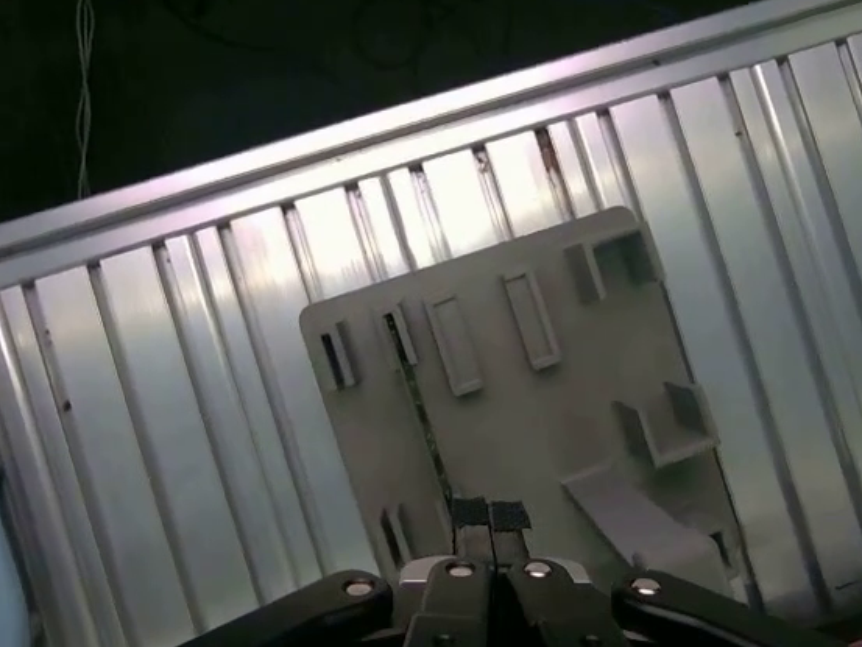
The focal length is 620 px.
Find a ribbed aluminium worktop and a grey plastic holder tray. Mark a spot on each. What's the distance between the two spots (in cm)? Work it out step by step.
Ribbed aluminium worktop: at (184, 418), depth ~ 36.0 cm
Grey plastic holder tray: at (574, 371), depth ~ 36.0 cm
Gap in the image plane ~ 23.0 cm
Depth gap = 36.0 - 36.0 = 0.0 cm
Total distance = sqrt(gap in the image plane**2 + depth gap**2) = sqrt(23.0**2 + 0.0**2) = 23.0 cm
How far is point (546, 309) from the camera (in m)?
0.361
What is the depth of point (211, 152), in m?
1.169
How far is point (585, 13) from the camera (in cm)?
121.0
